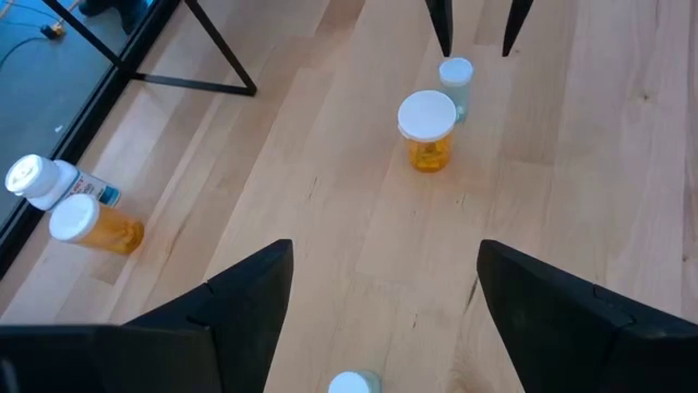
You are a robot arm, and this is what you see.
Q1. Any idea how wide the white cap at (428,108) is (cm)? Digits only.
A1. 4.5

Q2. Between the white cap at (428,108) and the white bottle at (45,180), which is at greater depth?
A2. white bottle

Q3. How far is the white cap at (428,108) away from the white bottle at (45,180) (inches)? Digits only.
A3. 14.1

